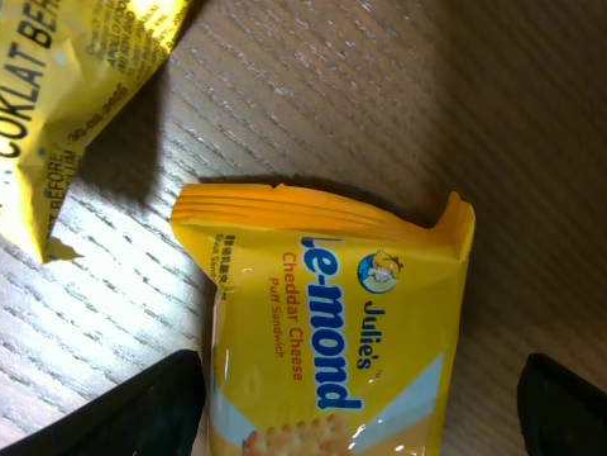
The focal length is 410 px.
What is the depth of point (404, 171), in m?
0.097
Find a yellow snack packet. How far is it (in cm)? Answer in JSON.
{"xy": [339, 279], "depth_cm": 7.5}
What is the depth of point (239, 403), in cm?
7.9
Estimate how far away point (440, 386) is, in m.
0.086
